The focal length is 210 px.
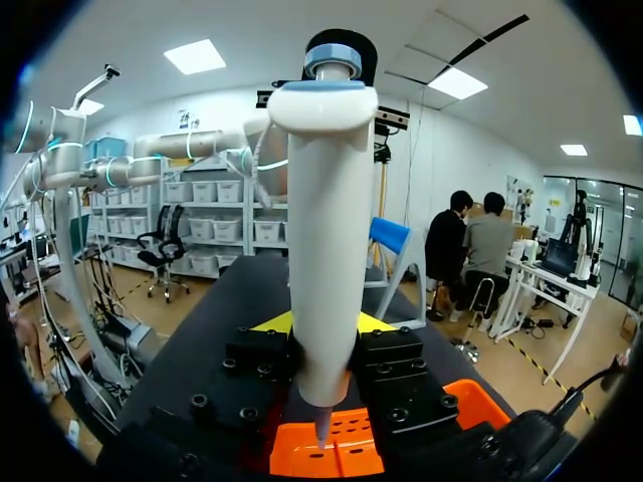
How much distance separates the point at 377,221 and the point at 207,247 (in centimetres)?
243.8

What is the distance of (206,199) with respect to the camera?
2056 millimetres

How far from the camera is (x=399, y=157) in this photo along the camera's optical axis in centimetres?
268.6

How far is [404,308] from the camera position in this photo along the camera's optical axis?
0.61 m

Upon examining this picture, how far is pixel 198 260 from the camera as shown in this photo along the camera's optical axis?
6.948 feet

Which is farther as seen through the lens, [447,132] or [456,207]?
[447,132]

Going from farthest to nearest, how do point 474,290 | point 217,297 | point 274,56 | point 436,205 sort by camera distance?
point 436,205 > point 274,56 > point 474,290 > point 217,297

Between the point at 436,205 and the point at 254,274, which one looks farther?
the point at 436,205

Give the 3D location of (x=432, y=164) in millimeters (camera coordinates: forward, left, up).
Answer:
(2768, -1596, 1065)

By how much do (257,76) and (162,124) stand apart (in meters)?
1.68

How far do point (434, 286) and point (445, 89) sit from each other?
254.3 centimetres

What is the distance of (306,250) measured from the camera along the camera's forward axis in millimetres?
67

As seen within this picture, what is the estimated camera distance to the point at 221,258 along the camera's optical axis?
2216 mm

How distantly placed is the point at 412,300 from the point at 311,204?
2.46 meters

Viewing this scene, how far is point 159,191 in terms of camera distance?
2131mm

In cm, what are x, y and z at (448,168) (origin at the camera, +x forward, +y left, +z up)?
(280.6, -192.0, 105.1)

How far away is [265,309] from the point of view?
22.66 inches
